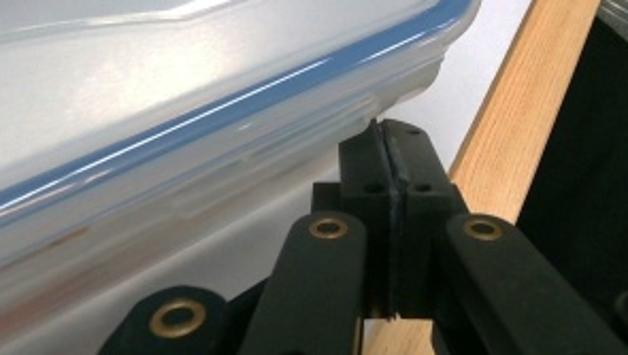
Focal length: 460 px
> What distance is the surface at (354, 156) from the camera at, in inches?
Looks like 4.0in.
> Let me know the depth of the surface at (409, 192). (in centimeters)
Approximately 8.5cm.
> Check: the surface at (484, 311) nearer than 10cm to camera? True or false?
true
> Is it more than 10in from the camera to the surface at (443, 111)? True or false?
false
